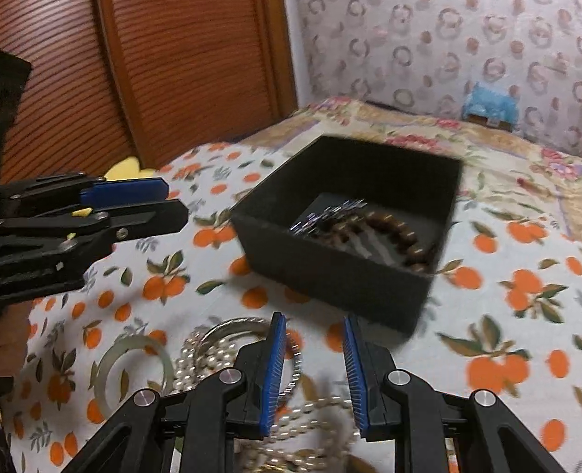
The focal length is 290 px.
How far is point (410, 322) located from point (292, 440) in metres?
0.092

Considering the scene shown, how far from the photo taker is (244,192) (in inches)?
12.08

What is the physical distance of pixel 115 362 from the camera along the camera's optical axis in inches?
6.74

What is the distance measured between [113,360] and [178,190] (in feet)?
0.750

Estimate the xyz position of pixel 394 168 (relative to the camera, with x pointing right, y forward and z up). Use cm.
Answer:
(8.5, 22.3, 5.8)

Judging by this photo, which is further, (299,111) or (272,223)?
(299,111)

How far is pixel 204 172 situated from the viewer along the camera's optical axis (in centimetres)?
36.7

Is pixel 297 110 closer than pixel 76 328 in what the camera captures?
No

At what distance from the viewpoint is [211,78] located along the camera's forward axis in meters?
0.959

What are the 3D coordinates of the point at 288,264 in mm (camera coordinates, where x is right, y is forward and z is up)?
(-2, 176, -17)

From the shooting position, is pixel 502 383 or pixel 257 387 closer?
pixel 257 387

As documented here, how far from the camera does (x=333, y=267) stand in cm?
15.1

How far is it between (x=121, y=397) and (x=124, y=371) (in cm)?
2.1

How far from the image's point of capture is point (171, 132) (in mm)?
905

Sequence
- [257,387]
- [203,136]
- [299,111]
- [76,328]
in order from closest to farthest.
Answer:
[257,387], [76,328], [203,136], [299,111]

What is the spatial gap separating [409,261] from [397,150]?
9.3 cm

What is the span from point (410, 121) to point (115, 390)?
136.1 cm

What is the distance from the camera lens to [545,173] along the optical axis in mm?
740

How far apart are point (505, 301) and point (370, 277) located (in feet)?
0.363

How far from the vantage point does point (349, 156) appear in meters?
0.241

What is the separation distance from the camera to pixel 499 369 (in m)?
0.121

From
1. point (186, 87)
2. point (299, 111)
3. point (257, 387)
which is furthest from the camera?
point (299, 111)

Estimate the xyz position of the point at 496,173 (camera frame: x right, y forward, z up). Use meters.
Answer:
(0.685, 0.765, 0.226)
